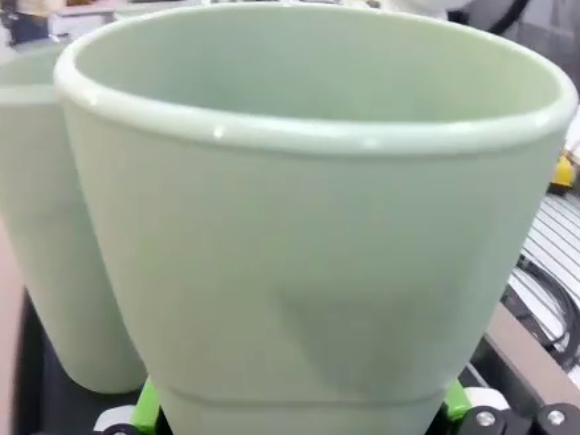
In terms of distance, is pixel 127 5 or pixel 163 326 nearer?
pixel 163 326

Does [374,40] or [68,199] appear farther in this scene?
[68,199]

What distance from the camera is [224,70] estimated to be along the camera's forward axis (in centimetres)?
10.3

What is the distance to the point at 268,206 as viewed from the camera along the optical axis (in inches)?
1.93

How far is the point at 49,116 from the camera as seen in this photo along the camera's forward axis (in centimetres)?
12.8

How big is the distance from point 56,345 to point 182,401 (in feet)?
0.560

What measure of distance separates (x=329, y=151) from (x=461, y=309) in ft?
0.108

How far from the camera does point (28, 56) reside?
18.3 centimetres

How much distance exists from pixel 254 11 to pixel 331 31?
0.018 metres

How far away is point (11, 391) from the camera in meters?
0.219

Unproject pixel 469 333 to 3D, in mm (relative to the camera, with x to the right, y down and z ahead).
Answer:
(28, 18, 70)

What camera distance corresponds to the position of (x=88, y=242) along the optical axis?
0.165m

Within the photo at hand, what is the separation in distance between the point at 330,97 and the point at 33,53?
15.4cm

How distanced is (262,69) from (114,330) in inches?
5.86

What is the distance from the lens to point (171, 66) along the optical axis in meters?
0.093

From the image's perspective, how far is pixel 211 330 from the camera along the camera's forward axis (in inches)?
2.43

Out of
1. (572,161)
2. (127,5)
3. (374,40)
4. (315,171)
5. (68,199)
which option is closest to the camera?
(315,171)

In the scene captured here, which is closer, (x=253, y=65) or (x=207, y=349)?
(x=207, y=349)

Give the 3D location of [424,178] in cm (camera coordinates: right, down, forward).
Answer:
(1.4, -0.4, 4.8)

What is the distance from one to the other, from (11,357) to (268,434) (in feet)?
0.757

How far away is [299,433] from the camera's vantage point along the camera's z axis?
76 millimetres

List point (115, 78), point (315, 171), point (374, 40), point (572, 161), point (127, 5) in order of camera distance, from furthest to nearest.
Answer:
1. point (127, 5)
2. point (572, 161)
3. point (374, 40)
4. point (115, 78)
5. point (315, 171)

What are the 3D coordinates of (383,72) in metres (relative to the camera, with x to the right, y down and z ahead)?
(0.021, -0.033, 0.103)
